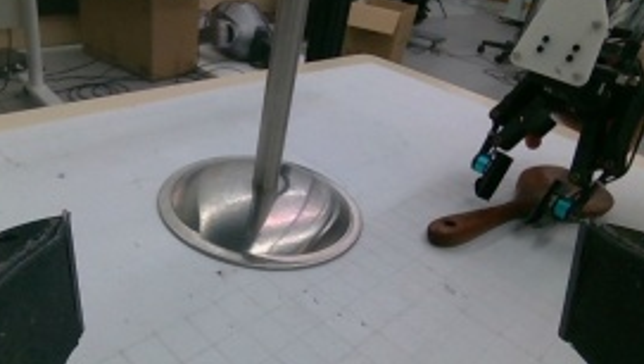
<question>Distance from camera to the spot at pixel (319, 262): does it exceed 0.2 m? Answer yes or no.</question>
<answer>Yes</answer>
